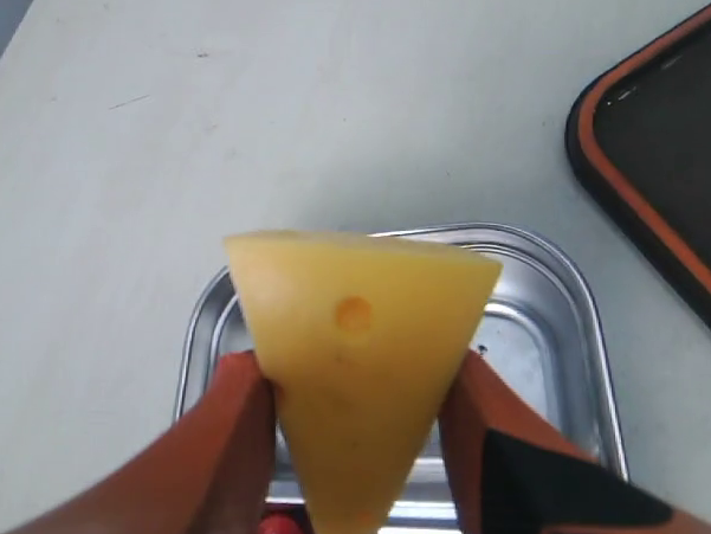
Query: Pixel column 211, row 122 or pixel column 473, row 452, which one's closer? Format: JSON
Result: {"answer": "pixel column 473, row 452"}
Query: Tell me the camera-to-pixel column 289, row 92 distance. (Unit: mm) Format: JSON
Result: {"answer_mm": 337}
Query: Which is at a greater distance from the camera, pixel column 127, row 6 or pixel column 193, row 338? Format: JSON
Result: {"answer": "pixel column 127, row 6"}
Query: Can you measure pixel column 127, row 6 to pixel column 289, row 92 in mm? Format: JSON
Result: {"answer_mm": 169}
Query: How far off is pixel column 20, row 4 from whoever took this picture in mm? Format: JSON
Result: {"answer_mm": 466}
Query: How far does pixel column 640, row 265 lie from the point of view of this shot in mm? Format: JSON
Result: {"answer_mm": 249}
